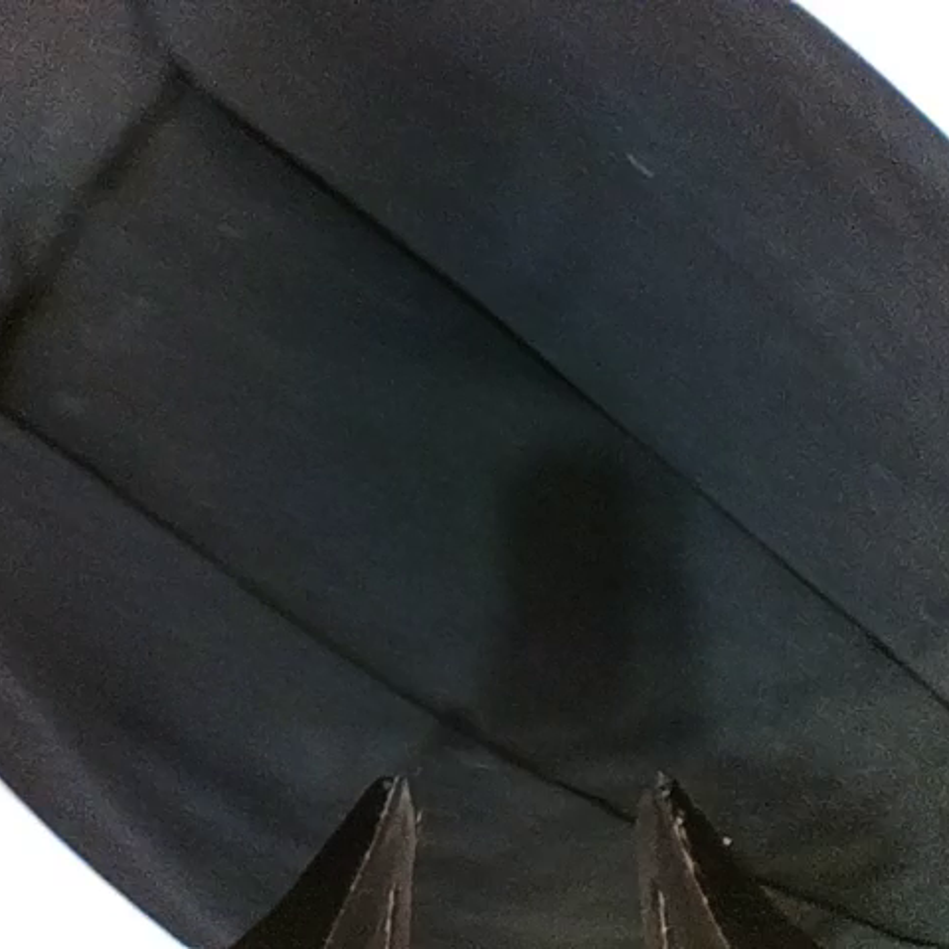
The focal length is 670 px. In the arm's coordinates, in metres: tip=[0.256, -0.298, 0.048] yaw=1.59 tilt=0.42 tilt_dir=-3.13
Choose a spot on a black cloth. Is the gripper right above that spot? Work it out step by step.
Black cloth: at (524, 406)
Spot straight below the gripper: (524, 704)
Gap right in the picture ≈ 0.000 m
Gap up in the picture ≈ 0.064 m
Picture right, in the arm's axes = (cos(yaw), sin(yaw)) = (cos(1.59), sin(1.59)) = (-0.019, 1.000)
Picture up, in the arm's axes = (-sin(yaw), cos(yaw)) = (-1.000, -0.019)
Move = gap right × picture right + gap up × picture up = 0.000 × (-0.019, 1.000) + 0.064 × (-1.000, -0.019) = (-0.064, -0.001) m
New position = tip + move = (0.256, -0.298) + (-0.064, -0.001) = (0.192, -0.299) m
Distance to move = √((-0.064)² + (-0.001)²) = 0.064 m
Lined up (within 0.02 m)? 0.064 ≥ 0.02, so no
